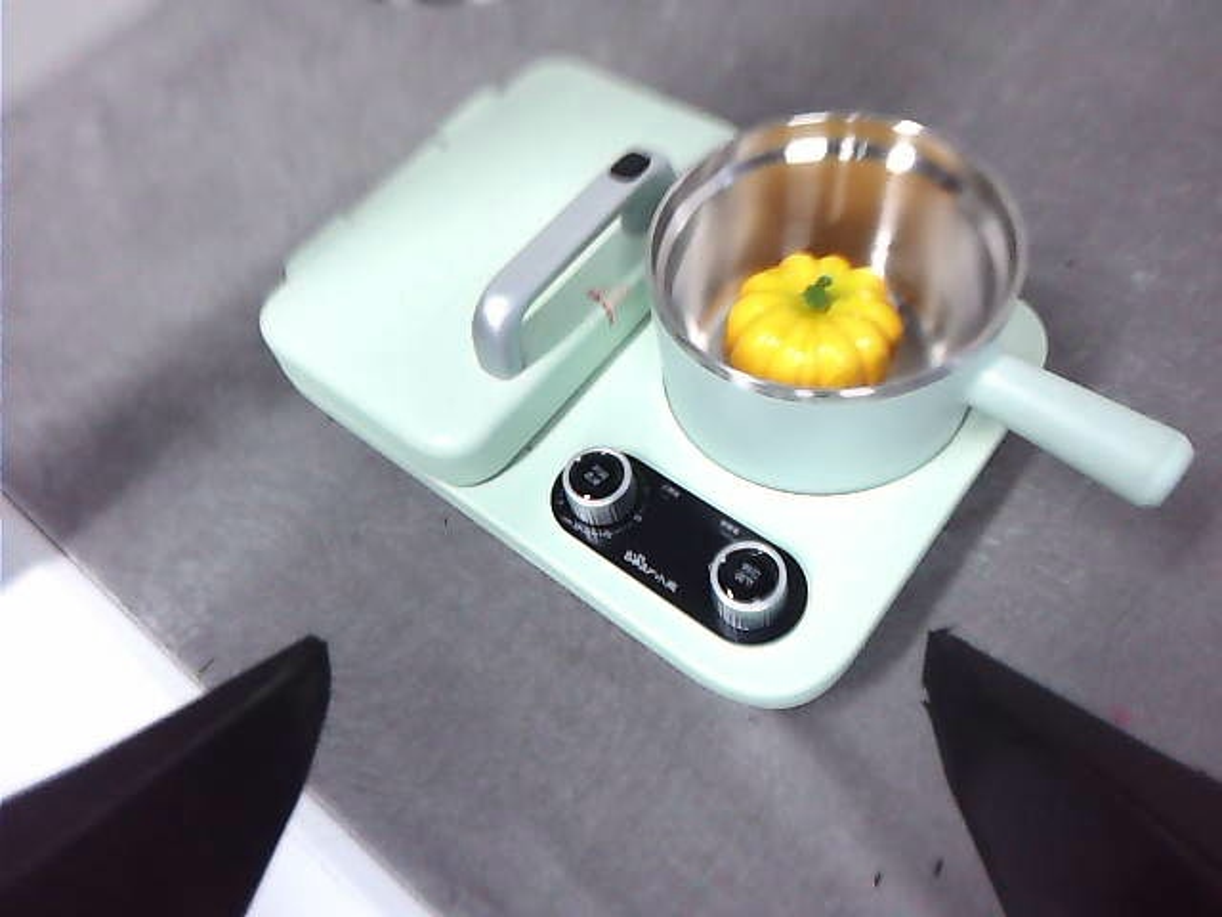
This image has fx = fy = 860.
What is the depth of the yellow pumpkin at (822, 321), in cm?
38.6
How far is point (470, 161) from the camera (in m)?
0.499
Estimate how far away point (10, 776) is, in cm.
44.0
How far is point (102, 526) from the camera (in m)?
0.512
